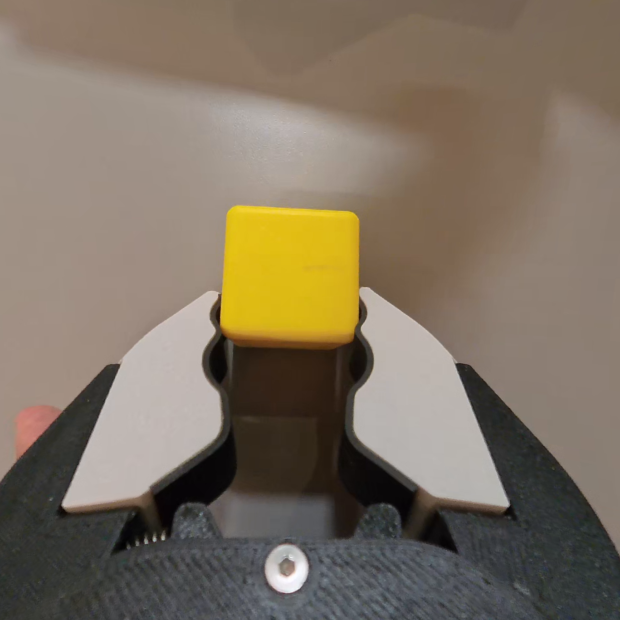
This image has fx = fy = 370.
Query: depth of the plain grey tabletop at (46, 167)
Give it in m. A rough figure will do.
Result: 0.16 m from the camera.
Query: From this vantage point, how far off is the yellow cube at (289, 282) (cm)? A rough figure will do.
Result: 11 cm, roughly.
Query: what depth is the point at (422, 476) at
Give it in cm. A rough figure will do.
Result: Roughly 7 cm.
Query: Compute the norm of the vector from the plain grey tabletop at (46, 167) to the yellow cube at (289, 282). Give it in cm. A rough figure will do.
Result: Roughly 13 cm.
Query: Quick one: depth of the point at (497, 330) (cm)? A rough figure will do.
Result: Estimated at 16 cm.
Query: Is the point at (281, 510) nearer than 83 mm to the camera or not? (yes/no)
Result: no
